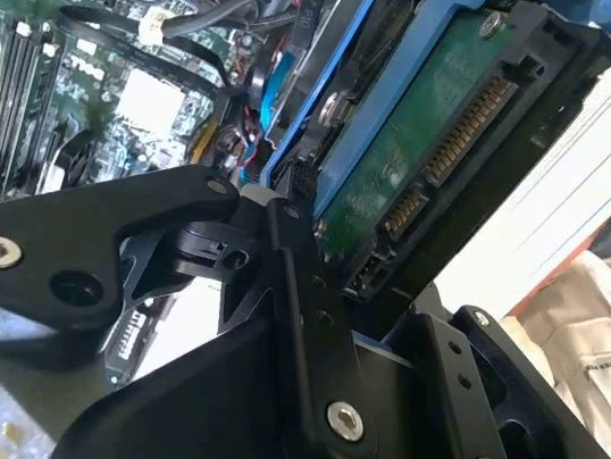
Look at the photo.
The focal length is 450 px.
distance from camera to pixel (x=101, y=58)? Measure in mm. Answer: 357 mm.
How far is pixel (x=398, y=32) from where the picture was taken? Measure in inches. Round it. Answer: 5 in.
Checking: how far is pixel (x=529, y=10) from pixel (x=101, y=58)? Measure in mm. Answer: 355 mm.
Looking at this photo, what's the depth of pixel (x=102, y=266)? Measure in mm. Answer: 71 mm.
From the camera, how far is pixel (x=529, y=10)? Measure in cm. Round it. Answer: 8 cm.
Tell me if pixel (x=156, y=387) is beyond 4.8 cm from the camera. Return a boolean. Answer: True
